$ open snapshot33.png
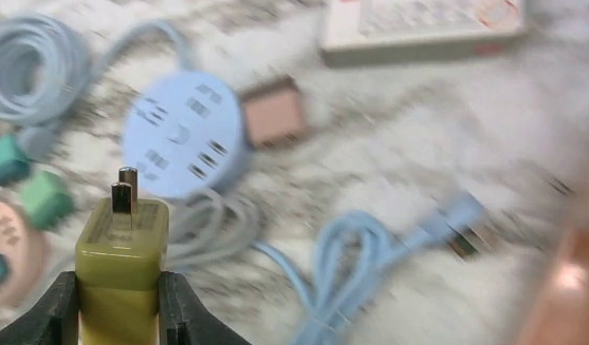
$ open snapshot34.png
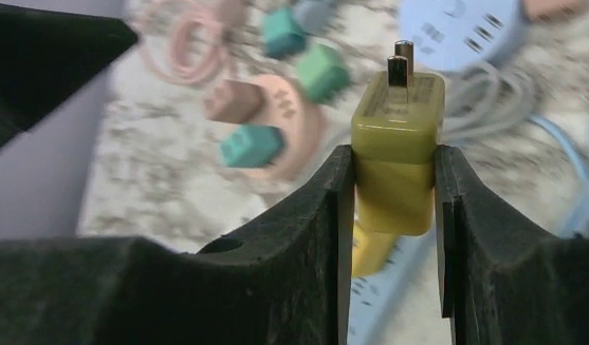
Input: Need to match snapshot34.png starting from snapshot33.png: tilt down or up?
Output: Down.
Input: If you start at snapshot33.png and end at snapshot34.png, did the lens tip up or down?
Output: Down.
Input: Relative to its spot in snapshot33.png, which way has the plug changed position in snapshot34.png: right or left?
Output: Right.
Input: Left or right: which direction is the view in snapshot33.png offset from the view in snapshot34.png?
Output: Right.
